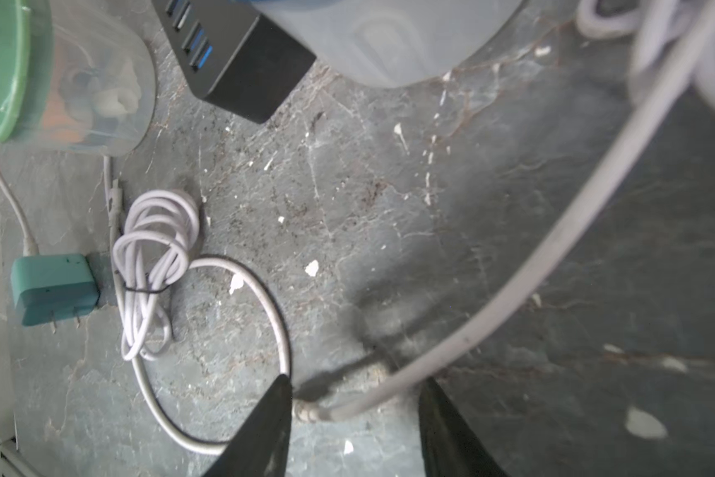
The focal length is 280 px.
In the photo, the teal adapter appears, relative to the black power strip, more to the left.
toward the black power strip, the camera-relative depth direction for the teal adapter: closer
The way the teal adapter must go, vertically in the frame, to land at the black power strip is up.
